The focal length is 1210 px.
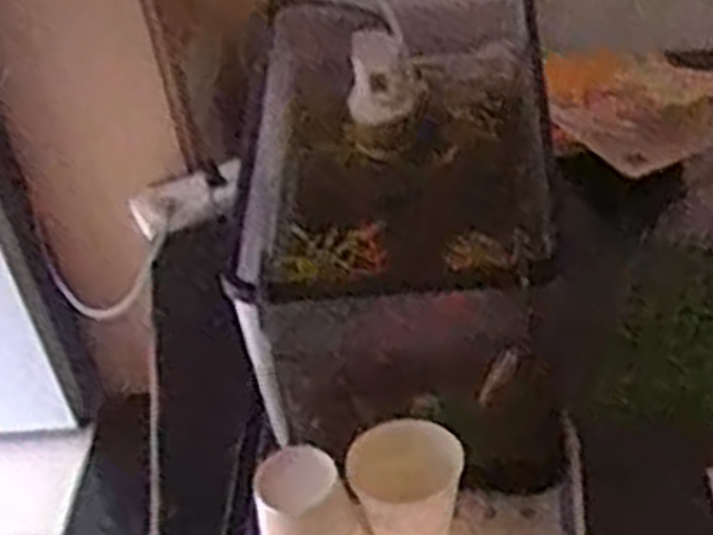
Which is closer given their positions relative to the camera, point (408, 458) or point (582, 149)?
point (408, 458)

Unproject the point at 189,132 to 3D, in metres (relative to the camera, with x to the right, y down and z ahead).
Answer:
(-0.256, -0.207, 1.878)

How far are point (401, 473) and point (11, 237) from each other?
100.3 cm

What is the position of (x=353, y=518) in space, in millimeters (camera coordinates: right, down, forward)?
(-2, 176, 841)

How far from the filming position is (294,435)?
2.807ft

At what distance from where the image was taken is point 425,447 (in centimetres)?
83.3

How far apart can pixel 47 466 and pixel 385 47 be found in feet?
4.313

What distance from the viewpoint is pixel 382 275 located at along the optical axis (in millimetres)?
832

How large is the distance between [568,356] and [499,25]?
1.214ft

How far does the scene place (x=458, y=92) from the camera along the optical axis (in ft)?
3.770

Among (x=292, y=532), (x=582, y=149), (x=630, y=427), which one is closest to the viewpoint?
(x=292, y=532)

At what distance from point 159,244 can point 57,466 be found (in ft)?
1.719

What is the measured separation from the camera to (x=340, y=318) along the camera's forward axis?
2.696 ft

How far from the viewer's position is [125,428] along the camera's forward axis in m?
2.200

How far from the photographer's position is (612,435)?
3.048ft

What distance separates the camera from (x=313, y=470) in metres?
0.833

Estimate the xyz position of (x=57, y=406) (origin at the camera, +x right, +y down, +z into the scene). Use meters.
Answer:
(-0.506, 0.237, 2.080)

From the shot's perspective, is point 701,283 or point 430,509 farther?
point 701,283

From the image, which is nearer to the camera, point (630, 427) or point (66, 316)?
point (630, 427)

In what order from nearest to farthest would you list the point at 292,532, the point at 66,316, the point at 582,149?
the point at 292,532 < the point at 582,149 < the point at 66,316

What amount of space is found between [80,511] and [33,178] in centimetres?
73.5

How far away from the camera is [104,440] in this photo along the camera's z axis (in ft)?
7.222

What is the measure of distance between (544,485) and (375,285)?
206mm
